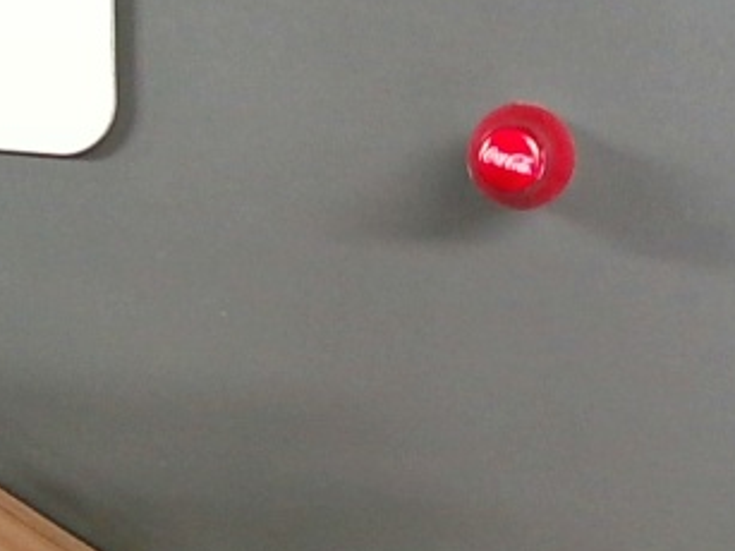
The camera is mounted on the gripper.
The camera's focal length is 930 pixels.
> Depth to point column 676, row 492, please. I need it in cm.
55.5
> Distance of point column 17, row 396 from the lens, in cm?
63.7
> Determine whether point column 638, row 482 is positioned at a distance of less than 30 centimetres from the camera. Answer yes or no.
No.
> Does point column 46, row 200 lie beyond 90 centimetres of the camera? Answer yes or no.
No.
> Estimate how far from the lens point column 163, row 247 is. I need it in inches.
23.7
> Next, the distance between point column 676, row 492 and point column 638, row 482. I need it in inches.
1.0
